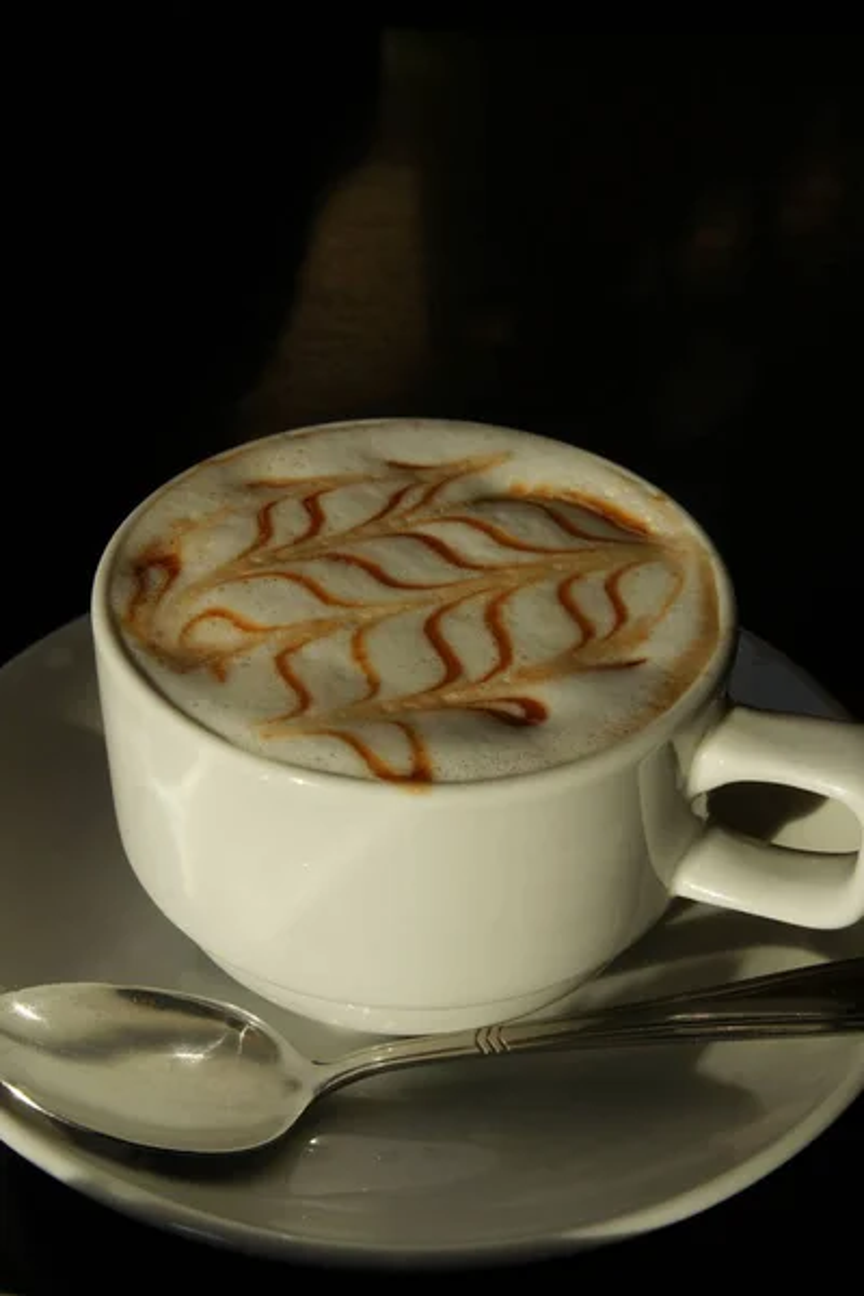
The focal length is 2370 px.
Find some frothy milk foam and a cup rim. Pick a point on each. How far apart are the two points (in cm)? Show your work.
Frothy milk foam: at (413, 599), depth ≈ 33.3 cm
Cup rim: at (370, 785), depth ≈ 30.0 cm
Difference across the image ≈ 2.5 cm
Depth difference = 33.3 - 30.0 = 3.3 cm
Total distance = √(difference across the image² + depth difference²) = √(2.5² + 3.3²) = 4.1 cm
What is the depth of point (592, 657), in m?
0.324
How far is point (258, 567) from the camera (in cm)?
33.8
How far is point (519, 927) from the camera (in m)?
0.316
